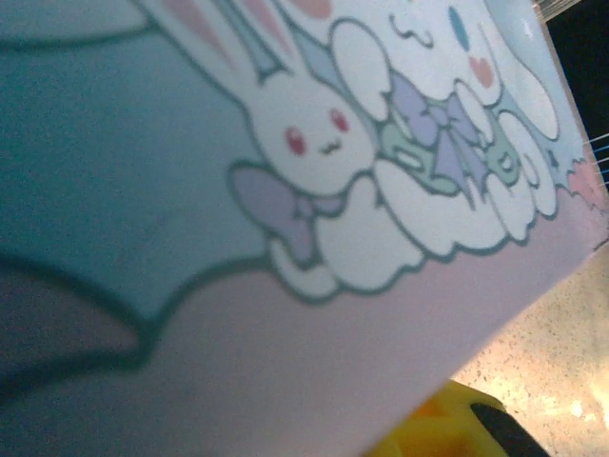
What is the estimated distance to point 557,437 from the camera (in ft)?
0.684

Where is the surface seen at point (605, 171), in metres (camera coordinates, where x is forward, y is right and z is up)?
(0.584, 0.480, 0.089)

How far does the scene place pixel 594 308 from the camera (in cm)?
32.5

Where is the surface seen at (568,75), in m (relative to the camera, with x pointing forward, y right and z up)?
(0.626, 0.452, 0.260)

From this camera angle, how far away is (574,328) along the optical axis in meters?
0.278

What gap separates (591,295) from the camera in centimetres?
33.2

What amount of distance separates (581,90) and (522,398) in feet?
2.064

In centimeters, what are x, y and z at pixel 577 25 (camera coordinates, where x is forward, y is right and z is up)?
(61.6, 45.7, 34.0)

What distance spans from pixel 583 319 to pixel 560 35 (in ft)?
1.869

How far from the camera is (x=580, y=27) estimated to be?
612mm

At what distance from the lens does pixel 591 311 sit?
31.8 cm

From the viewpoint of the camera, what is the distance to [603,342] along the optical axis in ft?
1.034

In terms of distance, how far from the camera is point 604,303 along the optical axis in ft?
1.157

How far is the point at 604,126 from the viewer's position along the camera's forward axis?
589 mm
